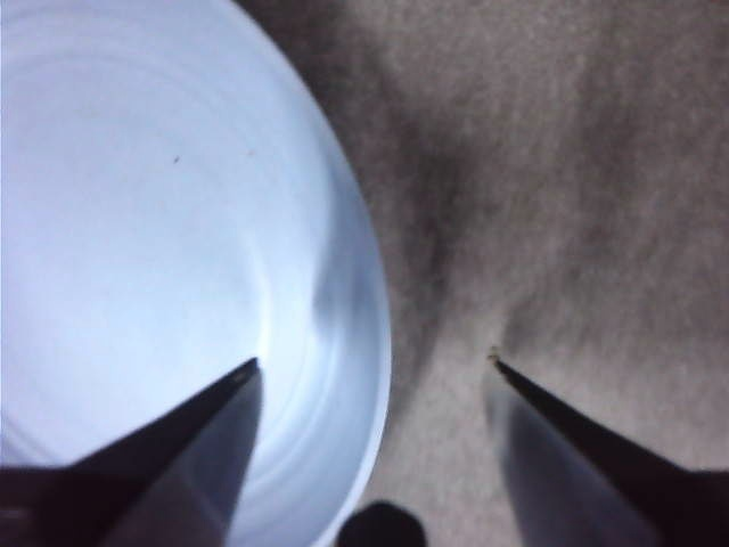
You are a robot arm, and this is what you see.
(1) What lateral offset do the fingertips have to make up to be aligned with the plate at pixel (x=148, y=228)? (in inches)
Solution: 2.7 inches to the left.
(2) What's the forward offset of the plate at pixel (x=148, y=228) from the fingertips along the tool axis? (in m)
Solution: 0.036 metres.
